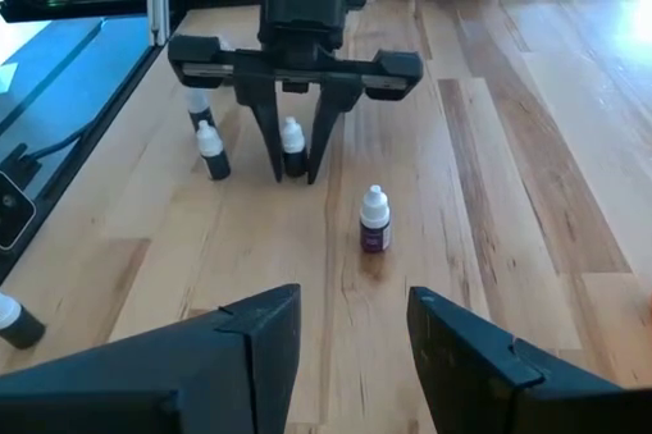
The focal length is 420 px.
Q: A gripper heading camera-left to come level with the white-capped bottle at (211,146) halts here. Which error is this, overshot or stopped short?
A: Stopped short
Q: Relative to the white-capped bottle at (211,146), is steering to the right a move away from or toward it?
A: Away from
